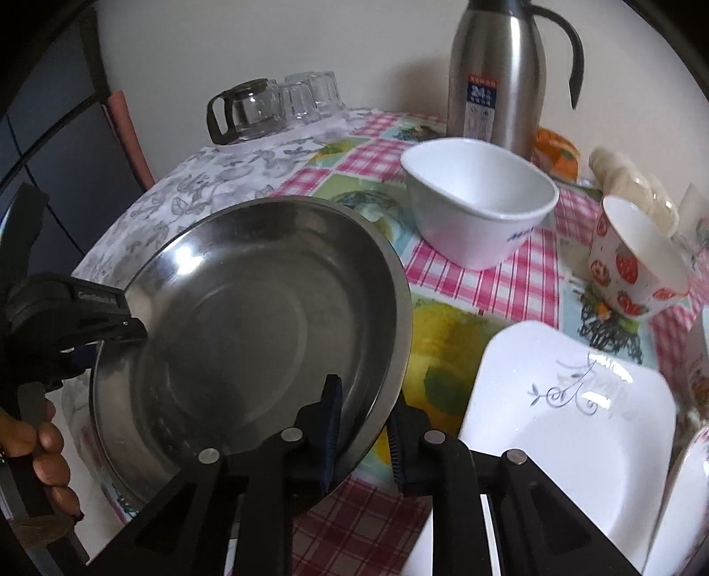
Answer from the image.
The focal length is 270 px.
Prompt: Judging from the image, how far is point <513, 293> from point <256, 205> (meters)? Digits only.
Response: 0.200

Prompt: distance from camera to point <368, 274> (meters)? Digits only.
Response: 0.152

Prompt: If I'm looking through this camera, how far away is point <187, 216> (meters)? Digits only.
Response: 0.267

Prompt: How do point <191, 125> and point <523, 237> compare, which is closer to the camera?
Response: point <523, 237>

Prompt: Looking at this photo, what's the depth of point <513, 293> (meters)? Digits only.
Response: 0.171

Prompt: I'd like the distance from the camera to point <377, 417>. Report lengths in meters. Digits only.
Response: 0.094

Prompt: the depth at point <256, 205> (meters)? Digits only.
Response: 0.185

